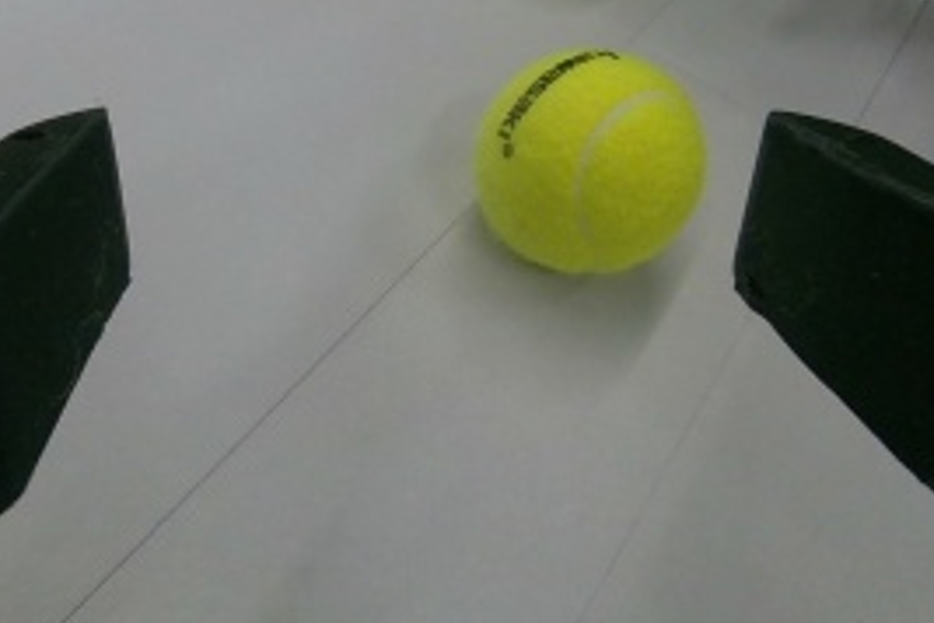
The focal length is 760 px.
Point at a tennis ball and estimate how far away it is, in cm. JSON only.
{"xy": [589, 134], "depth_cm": 19.8}
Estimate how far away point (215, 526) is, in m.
0.183
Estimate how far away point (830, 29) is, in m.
0.343
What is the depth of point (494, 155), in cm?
21.4
